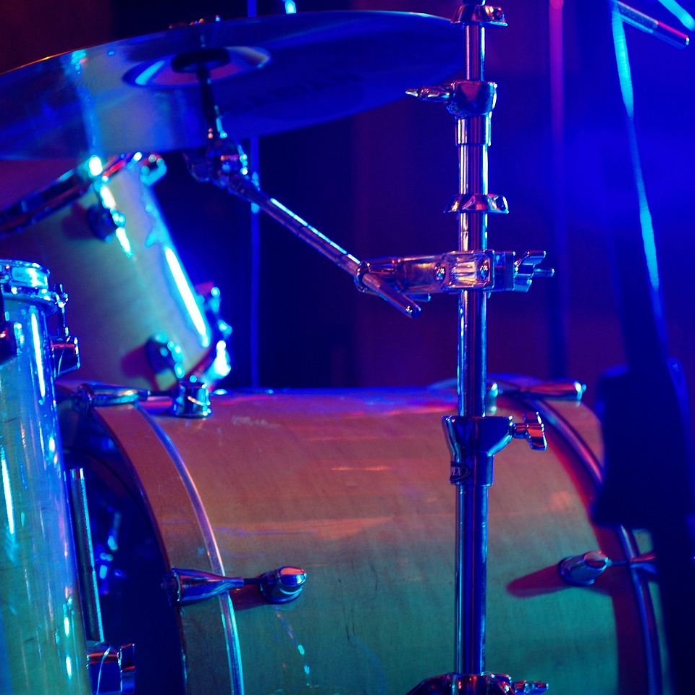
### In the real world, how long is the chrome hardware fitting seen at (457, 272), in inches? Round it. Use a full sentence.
The longest measurement of the chrome hardware fitting seen at (457, 272) is around 6 in.

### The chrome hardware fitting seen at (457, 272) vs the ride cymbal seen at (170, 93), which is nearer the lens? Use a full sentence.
In the depth comparison of the chrome hardware fitting seen at (457, 272) and the ride cymbal seen at (170, 93), the closer one is the chrome hardware fitting.

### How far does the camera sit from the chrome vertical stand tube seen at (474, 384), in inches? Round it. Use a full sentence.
Looking through the camera, the chrome vertical stand tube seen at (474, 384) is about 46 in away.

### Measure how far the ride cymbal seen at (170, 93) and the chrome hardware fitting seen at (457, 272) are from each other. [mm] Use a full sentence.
The distance of the ride cymbal seen at (170, 93) from the chrome hardware fitting seen at (457, 272) is about 461 mm.

